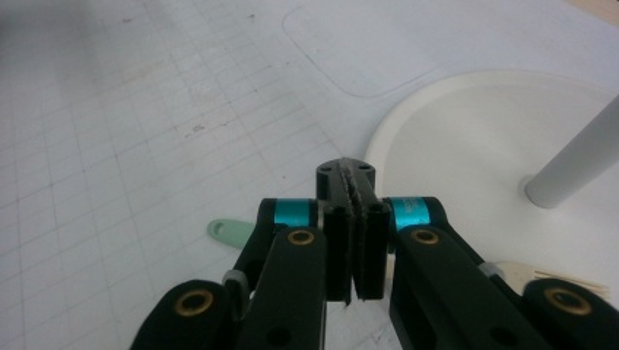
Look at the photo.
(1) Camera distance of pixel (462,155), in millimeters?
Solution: approx. 200 mm
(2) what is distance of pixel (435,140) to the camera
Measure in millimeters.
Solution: approx. 207 mm
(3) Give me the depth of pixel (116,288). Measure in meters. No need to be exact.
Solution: approx. 0.19 m
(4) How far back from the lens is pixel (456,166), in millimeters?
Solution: approx. 195 mm
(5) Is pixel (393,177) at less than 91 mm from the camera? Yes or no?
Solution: no
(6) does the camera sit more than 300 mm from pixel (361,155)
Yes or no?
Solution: no
